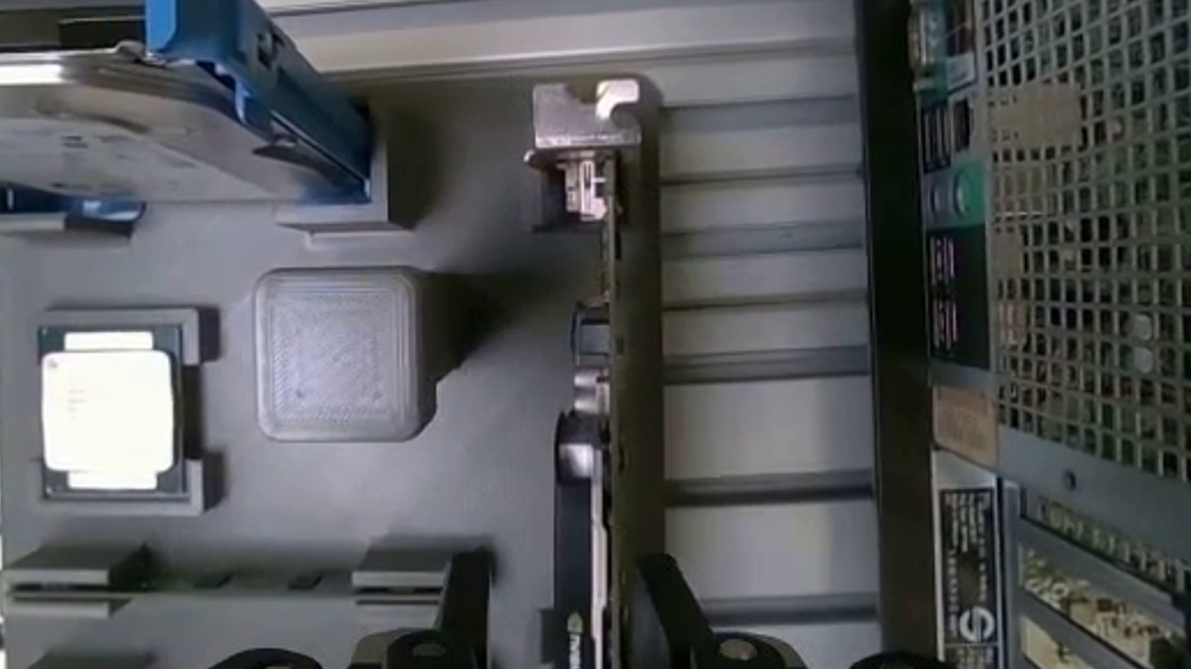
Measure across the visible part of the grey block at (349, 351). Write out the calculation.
True size ≈ 2.8 cm
Endpoints: (349, 268), (349, 441)
Apparent size = 441 - 268 = 173 px
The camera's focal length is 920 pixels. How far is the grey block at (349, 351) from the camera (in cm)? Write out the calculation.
Depth = focal length · true size / apparent size = 920 · 2.8 / 173 = 14.9 cm
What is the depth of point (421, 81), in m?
0.286
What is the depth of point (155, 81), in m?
0.149
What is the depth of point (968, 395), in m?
0.239
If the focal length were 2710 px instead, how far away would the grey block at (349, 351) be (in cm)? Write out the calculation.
Depth = focal length · true size / apparent size = 2710 · 2.8 / 173 = 43.9 cm
